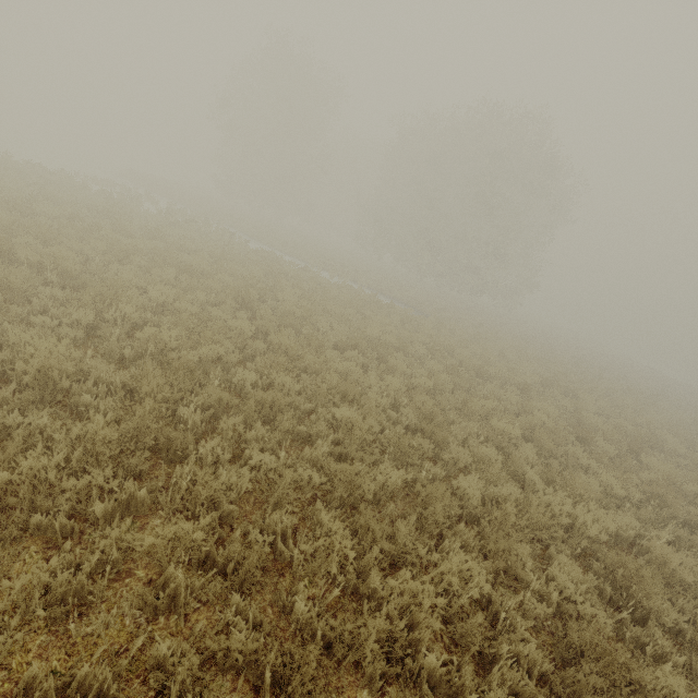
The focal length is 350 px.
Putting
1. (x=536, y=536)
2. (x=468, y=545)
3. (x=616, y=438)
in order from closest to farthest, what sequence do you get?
(x=468, y=545) → (x=536, y=536) → (x=616, y=438)

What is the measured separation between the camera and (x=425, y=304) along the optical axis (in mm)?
24547

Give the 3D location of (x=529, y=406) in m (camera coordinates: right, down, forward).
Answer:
(5.30, 1.68, 10.25)

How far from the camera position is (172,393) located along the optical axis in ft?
17.3

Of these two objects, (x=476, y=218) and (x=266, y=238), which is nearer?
(x=266, y=238)

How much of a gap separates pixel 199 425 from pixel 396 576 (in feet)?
10.3

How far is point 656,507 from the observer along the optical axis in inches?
293

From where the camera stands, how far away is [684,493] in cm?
874

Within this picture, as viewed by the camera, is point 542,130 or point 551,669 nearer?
point 551,669

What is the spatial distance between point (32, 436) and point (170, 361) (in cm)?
196

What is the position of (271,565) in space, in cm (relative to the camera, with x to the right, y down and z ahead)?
(-82, 227, 366)

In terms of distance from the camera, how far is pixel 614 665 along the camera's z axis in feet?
11.0

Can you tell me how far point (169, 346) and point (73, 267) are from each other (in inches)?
137

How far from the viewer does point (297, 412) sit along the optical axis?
6199 millimetres

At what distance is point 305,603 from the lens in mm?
3246

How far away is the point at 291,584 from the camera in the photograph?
356cm

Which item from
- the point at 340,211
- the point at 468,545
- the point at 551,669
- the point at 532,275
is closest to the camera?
the point at 551,669

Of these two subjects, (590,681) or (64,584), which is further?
(590,681)

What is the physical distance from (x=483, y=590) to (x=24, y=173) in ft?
71.7
